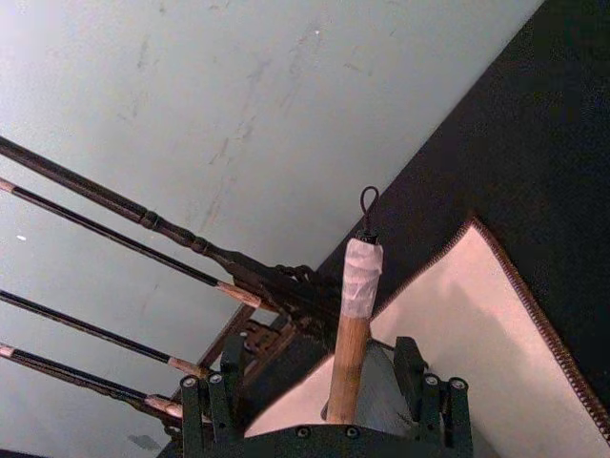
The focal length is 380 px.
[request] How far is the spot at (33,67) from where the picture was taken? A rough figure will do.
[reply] The depth is 37 cm.
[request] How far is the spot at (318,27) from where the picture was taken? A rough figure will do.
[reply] The depth is 34 cm.
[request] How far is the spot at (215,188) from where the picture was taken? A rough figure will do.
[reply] The depth is 45 cm.
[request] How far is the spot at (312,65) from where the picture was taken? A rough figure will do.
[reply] The depth is 36 cm.
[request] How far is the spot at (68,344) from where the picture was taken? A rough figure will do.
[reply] The depth is 64 cm.
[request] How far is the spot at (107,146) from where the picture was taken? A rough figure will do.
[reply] The depth is 42 cm.
